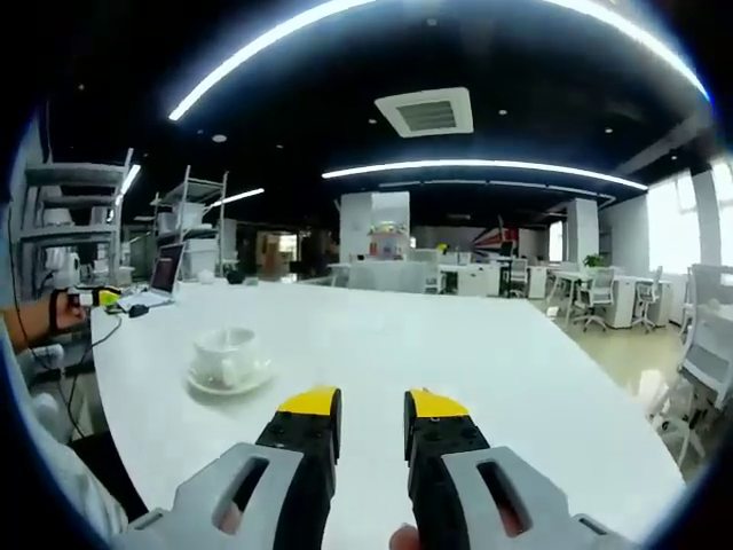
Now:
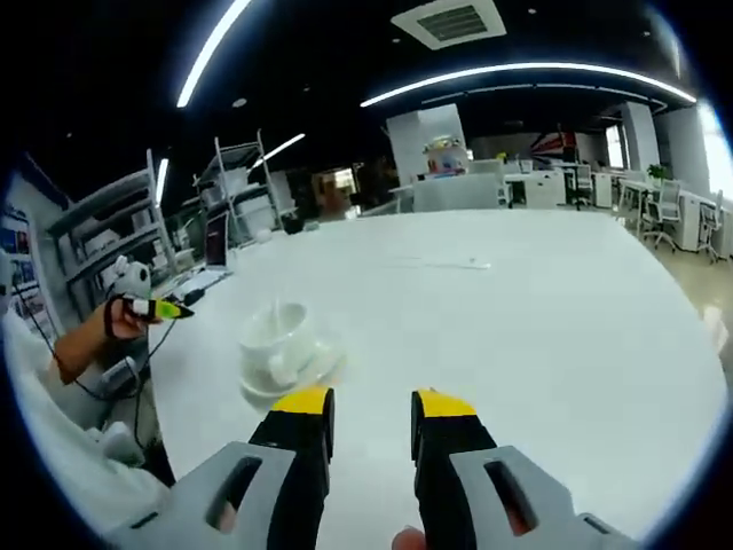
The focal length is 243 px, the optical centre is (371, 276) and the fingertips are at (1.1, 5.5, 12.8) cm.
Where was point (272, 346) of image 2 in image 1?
[223, 353]
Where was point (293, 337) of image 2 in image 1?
[241, 351]
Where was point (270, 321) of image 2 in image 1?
[221, 337]
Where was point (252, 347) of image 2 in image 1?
[206, 350]
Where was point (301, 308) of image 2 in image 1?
[250, 333]
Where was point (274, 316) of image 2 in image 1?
[225, 334]
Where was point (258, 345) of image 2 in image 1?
[211, 349]
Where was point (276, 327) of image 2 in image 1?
[226, 341]
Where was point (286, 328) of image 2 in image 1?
[234, 346]
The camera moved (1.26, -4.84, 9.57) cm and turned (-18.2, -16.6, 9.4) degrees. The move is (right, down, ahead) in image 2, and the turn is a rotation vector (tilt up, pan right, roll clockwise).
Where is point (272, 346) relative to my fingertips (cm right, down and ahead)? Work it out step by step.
Match in image 1: (223, 353)
Lens distortion: too large to triangulate
Estimated depth ≈ 23.1 cm
Right of the camera ≈ -10.4 cm
Down from the camera ≈ 7.3 cm
Offset = (right, down, depth) - fingertips = (-10.4, 7.3, 23.1) - (1.1, 5.5, 12.8) = (-11.5, 1.8, 10.3) cm
Between the fingers? no
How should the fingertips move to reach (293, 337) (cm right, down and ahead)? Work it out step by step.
Match in image 1: (241, 351)
Lens distortion: too large to triangulate
Estimated depth ≈ 24.4 cm
Right of the camera ≈ -8.3 cm
Down from the camera ≈ 6.5 cm
Offset = (right, down, depth) - fingertips = (-8.3, 6.5, 24.4) - (1.1, 5.5, 12.8) = (-9.4, 1.0, 11.6) cm
Between the fingers? no
